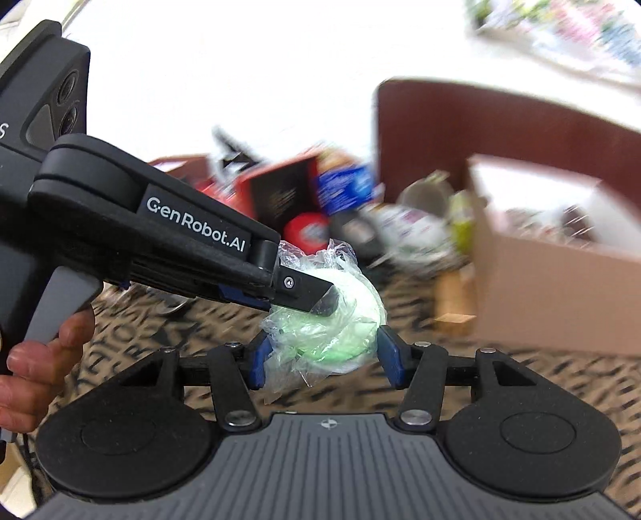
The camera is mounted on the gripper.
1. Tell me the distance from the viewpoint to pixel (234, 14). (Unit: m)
0.433
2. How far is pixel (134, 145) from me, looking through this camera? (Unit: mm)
667
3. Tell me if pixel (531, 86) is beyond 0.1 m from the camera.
yep
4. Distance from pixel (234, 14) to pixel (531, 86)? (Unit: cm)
57.3
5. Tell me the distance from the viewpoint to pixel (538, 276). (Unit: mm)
199
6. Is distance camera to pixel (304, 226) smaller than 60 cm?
yep
